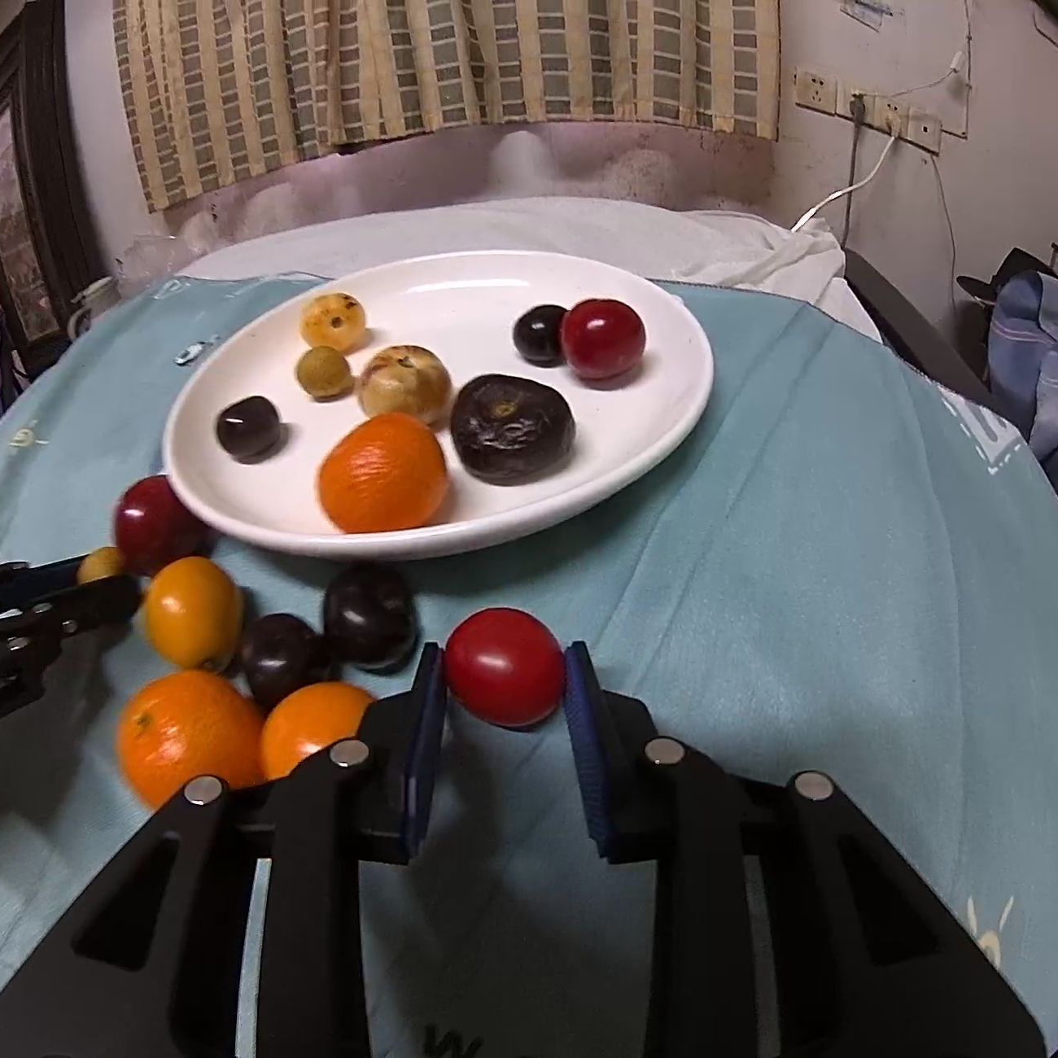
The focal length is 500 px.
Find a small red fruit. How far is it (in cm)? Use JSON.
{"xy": [504, 665], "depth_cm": 11.2}
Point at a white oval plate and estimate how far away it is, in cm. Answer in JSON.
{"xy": [678, 406], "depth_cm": 17.5}
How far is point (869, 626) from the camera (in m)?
0.114
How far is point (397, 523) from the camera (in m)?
0.151
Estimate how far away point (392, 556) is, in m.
0.140
